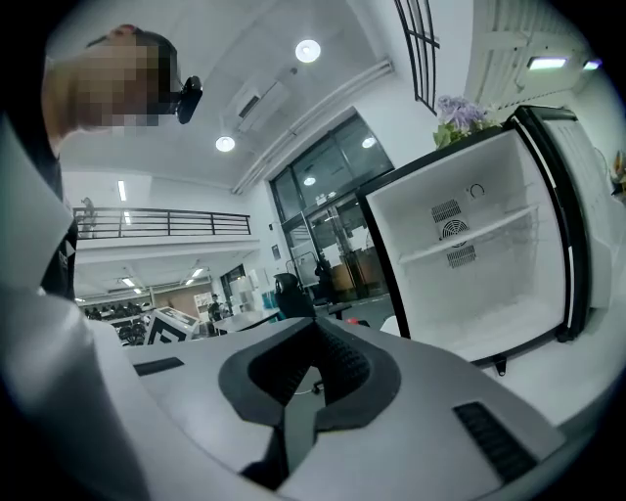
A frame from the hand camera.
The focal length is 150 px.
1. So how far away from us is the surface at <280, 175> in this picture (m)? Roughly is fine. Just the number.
4.52
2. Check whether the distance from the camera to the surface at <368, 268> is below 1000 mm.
nope
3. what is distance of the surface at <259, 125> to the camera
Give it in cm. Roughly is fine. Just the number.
318
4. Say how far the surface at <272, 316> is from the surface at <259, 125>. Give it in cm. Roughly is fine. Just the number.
446
